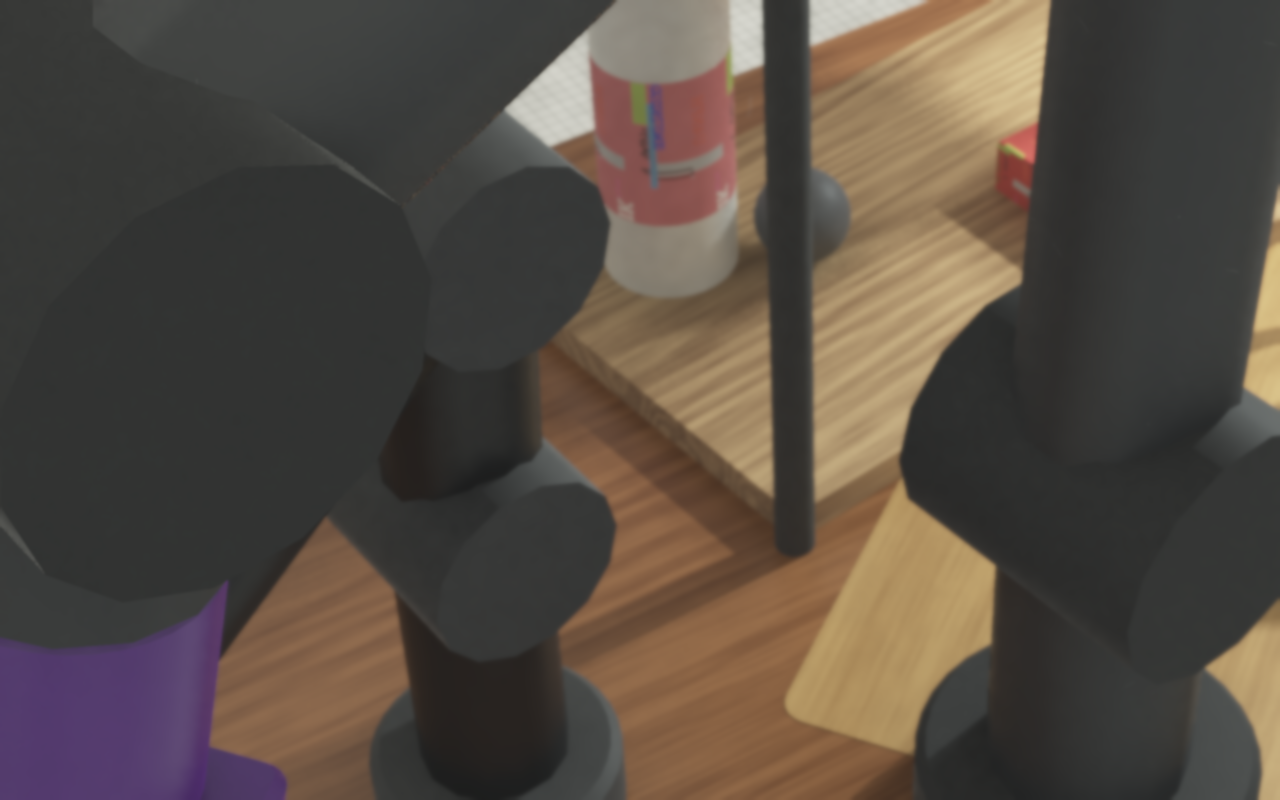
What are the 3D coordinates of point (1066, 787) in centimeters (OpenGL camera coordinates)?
(14.6, -13.2, -93.0)

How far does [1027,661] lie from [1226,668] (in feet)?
0.545

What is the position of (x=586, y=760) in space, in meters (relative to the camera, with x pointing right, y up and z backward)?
(-0.019, -0.129, -0.974)

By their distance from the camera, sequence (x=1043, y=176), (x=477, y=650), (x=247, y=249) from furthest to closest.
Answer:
1. (x=477, y=650)
2. (x=1043, y=176)
3. (x=247, y=249)

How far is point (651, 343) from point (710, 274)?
0.045 m

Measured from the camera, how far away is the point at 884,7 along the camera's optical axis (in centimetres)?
286.6

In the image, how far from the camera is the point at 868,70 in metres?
1.305

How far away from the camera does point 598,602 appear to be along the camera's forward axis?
3.539 feet

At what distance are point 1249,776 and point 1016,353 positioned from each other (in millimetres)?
210

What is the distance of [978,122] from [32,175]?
0.838 metres

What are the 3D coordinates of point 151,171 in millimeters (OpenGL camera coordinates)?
(-85, 40, -475)

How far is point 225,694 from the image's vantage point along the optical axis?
3.454 feet

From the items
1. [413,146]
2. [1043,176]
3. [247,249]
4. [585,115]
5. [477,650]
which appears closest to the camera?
[247,249]

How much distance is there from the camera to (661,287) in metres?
1.186

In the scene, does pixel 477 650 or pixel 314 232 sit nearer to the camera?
pixel 314 232

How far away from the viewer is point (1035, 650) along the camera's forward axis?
0.895m

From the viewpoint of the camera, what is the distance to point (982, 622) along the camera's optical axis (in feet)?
3.478

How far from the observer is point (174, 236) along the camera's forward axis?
474mm

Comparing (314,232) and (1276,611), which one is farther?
(1276,611)

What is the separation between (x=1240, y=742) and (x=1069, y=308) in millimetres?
239

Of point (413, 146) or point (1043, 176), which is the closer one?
point (413, 146)

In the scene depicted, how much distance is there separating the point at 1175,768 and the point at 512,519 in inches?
10.03

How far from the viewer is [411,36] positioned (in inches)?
20.26
